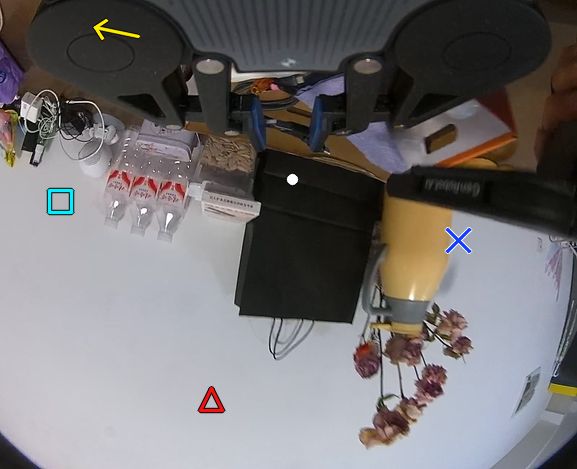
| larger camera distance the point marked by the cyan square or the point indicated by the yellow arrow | the point marked by the cyan square |
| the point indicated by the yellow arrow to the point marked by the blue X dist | 986 mm |
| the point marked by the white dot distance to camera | 502 mm |
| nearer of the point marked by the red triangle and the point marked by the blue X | the point marked by the red triangle |
